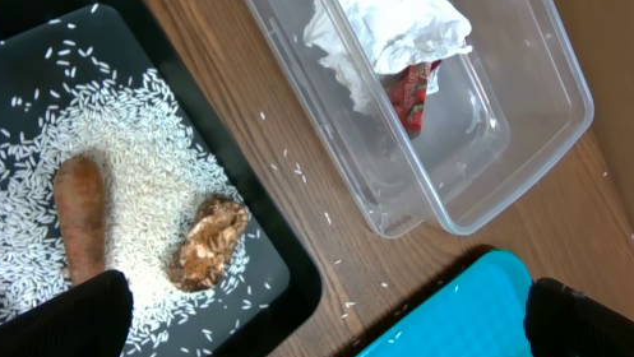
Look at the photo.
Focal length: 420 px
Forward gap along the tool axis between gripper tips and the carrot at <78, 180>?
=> 14.0 cm
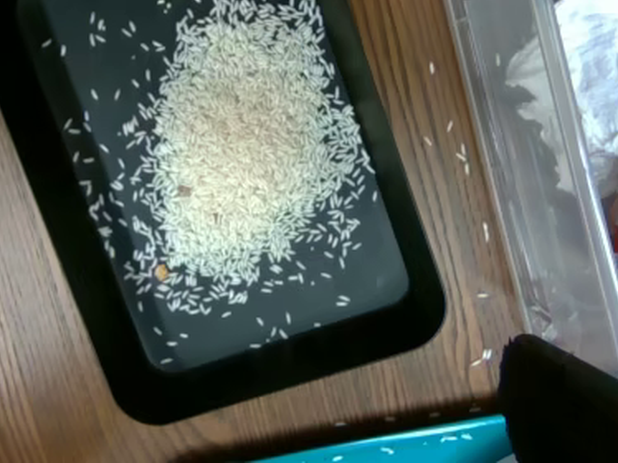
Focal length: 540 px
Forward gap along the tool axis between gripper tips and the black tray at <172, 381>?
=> 16.5 cm
